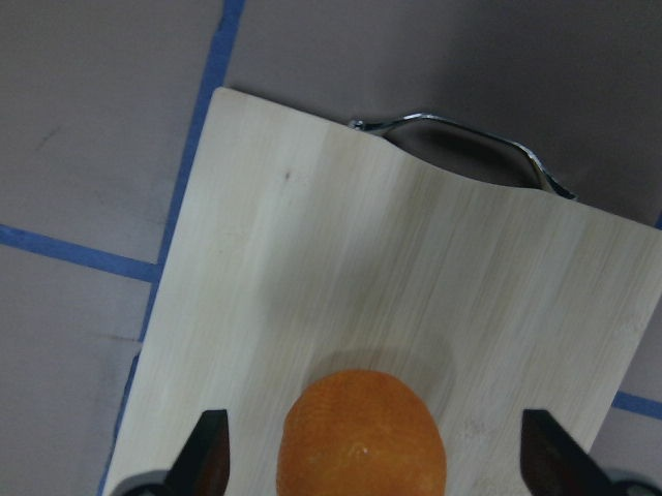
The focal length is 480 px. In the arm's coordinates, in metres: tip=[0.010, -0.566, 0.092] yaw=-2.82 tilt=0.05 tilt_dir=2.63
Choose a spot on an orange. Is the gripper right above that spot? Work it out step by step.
Orange: pixel (362, 435)
Spot straight below the gripper: (354, 340)
Offset right in the image ≈ -0.001 m
Offset up in the image ≈ -0.018 m
Image right, in the arm's axes = (cos(yaw), sin(yaw)) = (cos(-2.82), sin(-2.82)) = (-0.949, -0.316)
Image up, in the arm's axes = (-sin(yaw), cos(yaw)) = (0.316, -0.949)
Move = offset right · image right + offset up · image up = -0.001 · (-0.949, -0.316) + (-0.018) · (0.316, -0.949) = (-0.005, 0.017) m
New position = tip + move = (0.010, -0.566) + (-0.005, 0.017) = (0.005, -0.549) m
Distance to move = √((-0.005)² + 0.017²) = 0.018 m
Lined up (within 0.02 m)? 0.018 < 0.02, so yes
